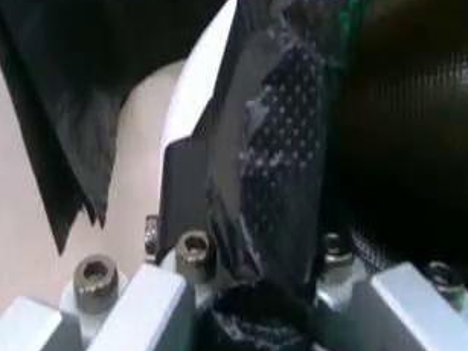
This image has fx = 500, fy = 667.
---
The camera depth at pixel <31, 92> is 29.0 cm.
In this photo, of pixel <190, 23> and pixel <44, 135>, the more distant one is pixel <190, 23>.
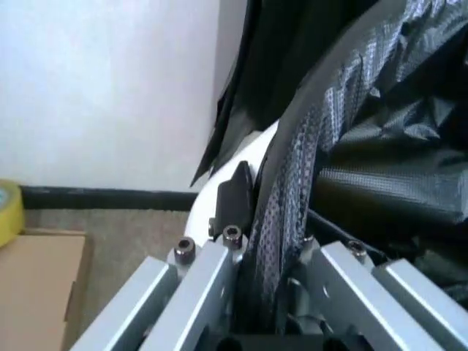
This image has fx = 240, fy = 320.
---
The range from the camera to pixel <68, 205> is 50.6 cm.
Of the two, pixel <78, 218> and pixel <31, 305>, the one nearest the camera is pixel <31, 305>.
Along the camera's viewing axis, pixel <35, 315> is 36.5 cm out.
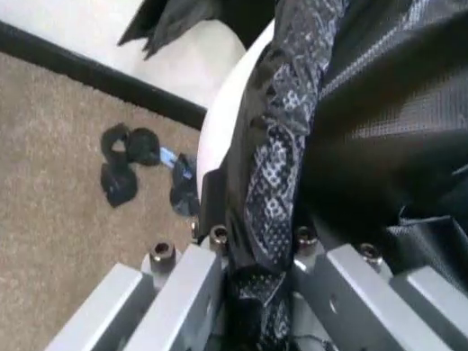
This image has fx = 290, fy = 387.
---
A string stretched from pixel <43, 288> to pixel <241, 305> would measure 42.5 cm.
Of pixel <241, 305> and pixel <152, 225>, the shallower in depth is pixel <241, 305>.
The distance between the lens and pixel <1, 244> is 38.6 cm.
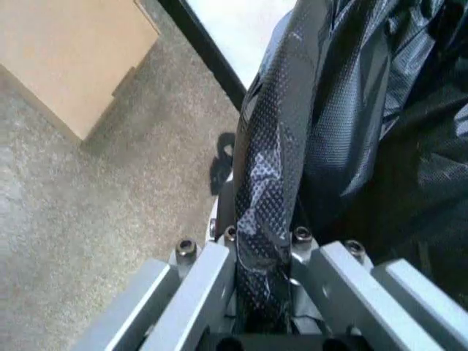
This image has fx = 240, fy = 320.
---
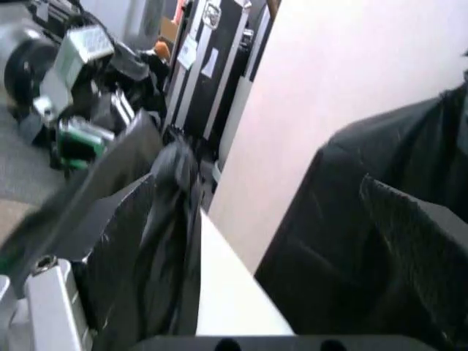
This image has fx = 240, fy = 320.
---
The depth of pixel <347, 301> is 35.0 cm.
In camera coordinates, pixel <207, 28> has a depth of 113.1 cm.
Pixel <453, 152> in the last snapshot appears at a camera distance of 29.0 cm.
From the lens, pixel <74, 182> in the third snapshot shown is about 46.3 cm away.
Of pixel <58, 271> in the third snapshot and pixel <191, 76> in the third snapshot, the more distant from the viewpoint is pixel <191, 76> in the third snapshot.
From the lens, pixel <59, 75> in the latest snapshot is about 23.8 cm away.
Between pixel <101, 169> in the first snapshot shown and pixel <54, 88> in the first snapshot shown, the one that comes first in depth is pixel <54, 88> in the first snapshot shown.
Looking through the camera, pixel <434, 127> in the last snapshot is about 30.1 cm away.
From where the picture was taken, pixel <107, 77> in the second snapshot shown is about 35.4 cm away.
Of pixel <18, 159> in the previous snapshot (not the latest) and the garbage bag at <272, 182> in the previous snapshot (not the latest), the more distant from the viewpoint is pixel <18, 159> in the previous snapshot (not the latest).
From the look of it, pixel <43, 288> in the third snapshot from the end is 40.1 cm from the camera.
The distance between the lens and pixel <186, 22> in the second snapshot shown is 32.4 cm.
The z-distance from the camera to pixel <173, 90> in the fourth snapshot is 46.4 cm.
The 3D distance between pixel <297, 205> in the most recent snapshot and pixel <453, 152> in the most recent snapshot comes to 19.8 cm.
